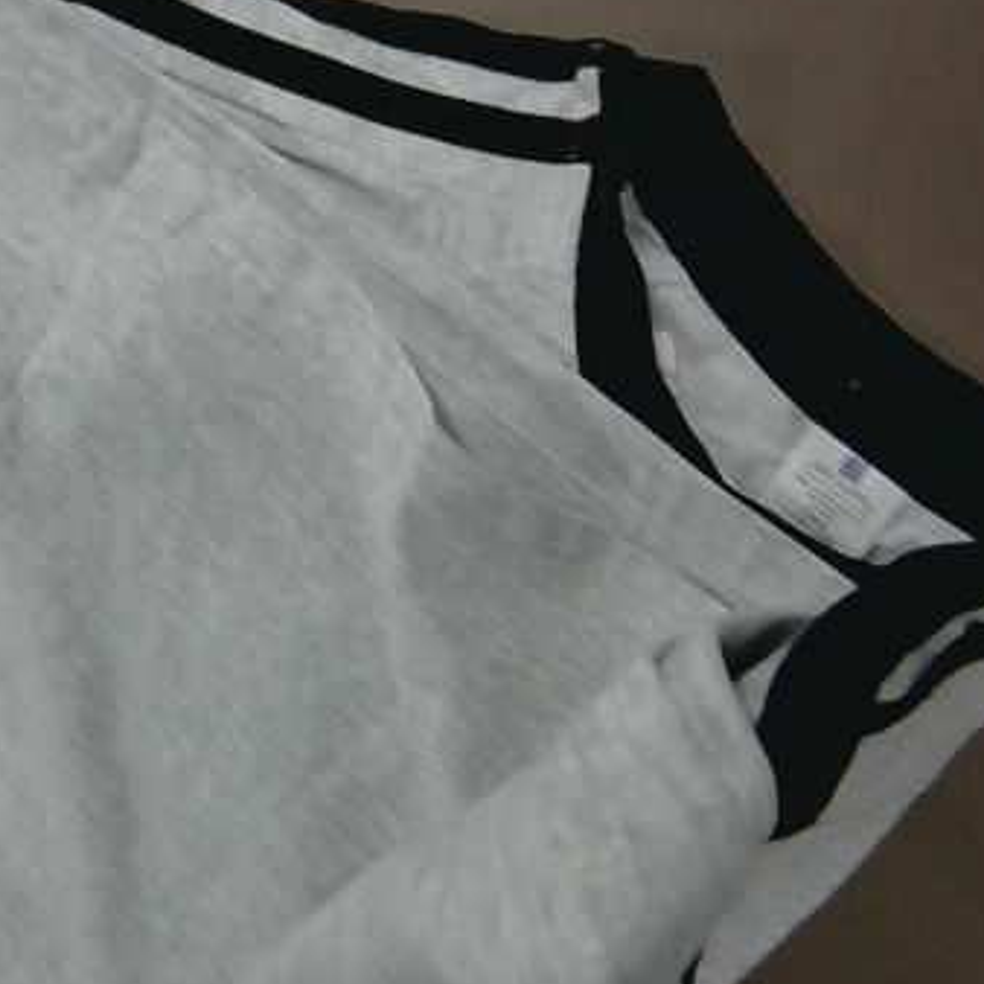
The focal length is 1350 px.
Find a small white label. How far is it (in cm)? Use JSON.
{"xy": [831, 493], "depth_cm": 30.8}
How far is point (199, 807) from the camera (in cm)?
34.5
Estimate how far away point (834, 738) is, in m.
0.197
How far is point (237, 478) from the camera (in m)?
0.348
